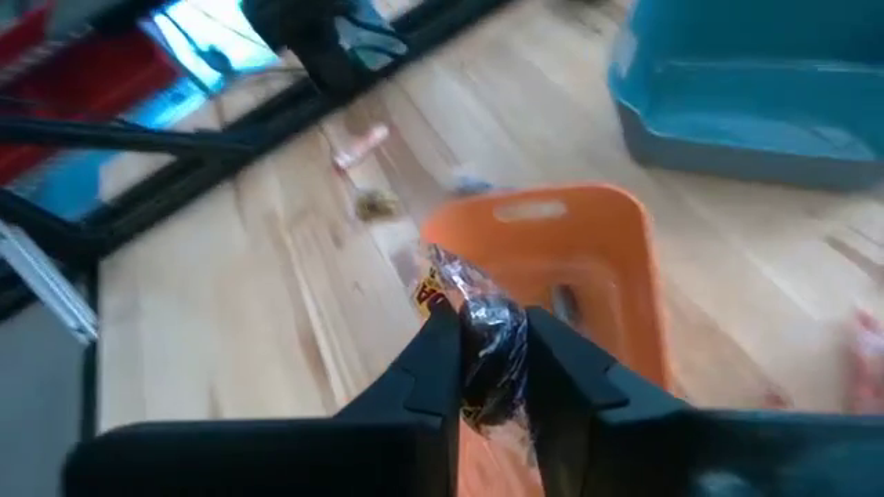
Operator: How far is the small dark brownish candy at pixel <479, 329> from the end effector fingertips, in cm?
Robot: 1.8 centimetres
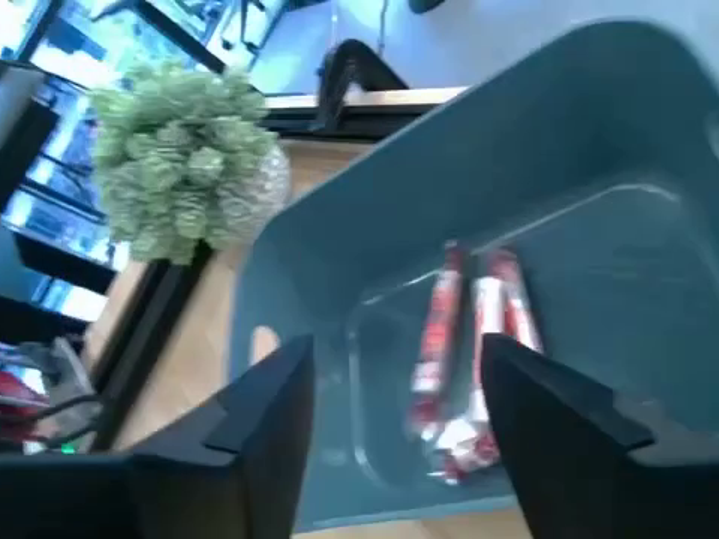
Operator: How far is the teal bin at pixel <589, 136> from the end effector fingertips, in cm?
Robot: 14.5 centimetres
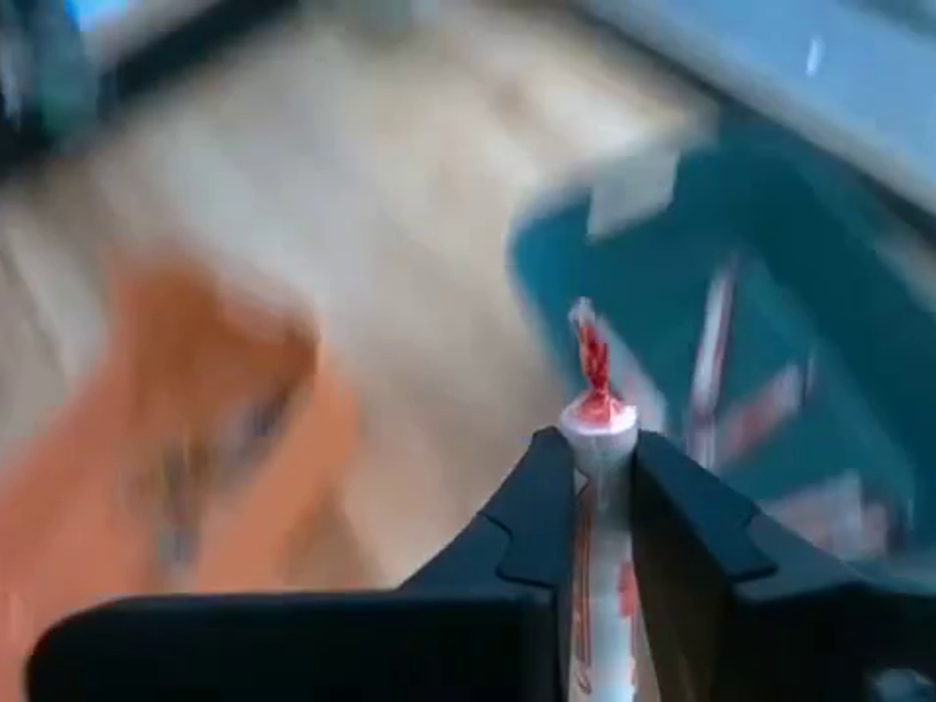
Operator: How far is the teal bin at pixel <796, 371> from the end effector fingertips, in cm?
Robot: 23.4 centimetres
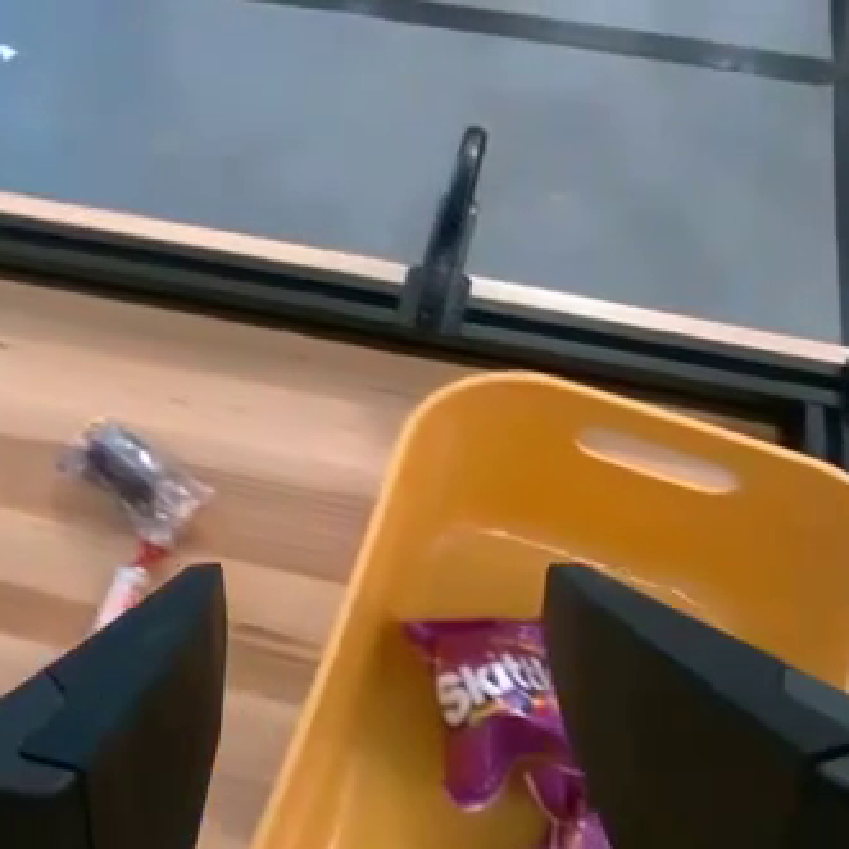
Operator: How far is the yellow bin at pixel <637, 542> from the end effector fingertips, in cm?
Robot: 19.8 centimetres
